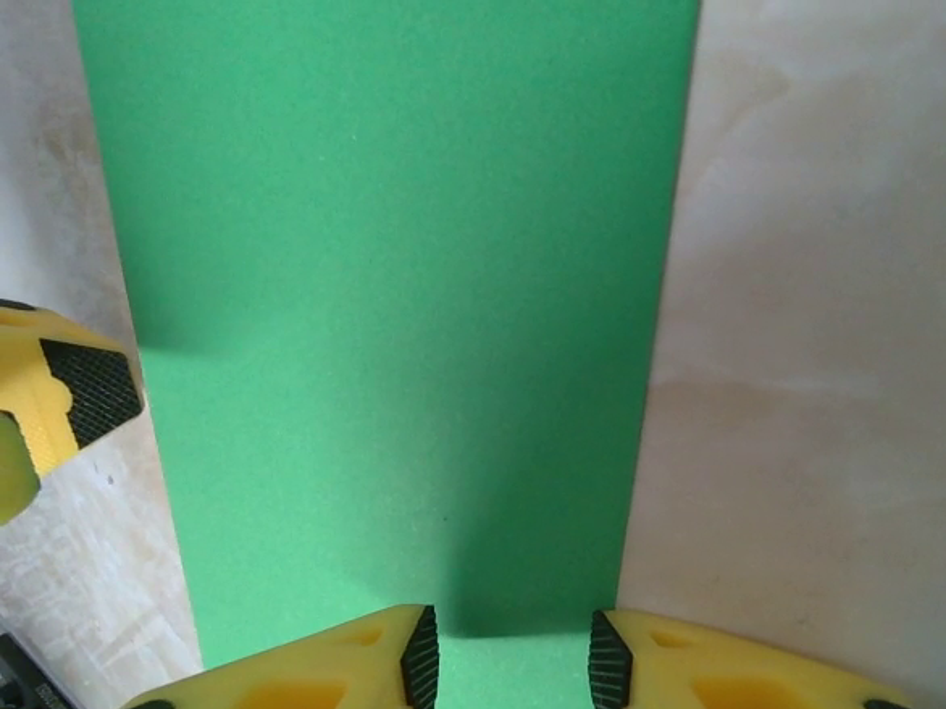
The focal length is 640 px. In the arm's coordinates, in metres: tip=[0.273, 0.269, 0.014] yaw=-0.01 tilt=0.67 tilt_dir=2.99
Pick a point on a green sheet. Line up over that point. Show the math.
Green sheet: at (393, 209)
Going straight down, the gripper lands at: (543, 614)
Error right in the picture: about -0.026 m
Error up in the picture: about 0.059 m
Picture right, in the arm's axes = (cos(yaw), sin(yaw)) = (cos(-0.01), sin(-0.01)) = (1.000, -0.010)
Picture up, in the arm's axes = (-sin(yaw), cos(yaw)) = (0.010, 1.000)
Move = error right * picture right + error up * picture up = -0.026 * (1.000, -0.010) + 0.059 * (0.010, 1.000) = (-0.025, 0.059) m
New position = tip + move = (0.273, 0.269) + (-0.025, 0.059) = (0.248, 0.328) m
Length of the move = sqrt((-0.025)^2 + 0.059^2) = 0.064 m
Lined up to begin with (within 0.02 m)? 0.064 >= 0.02, so no
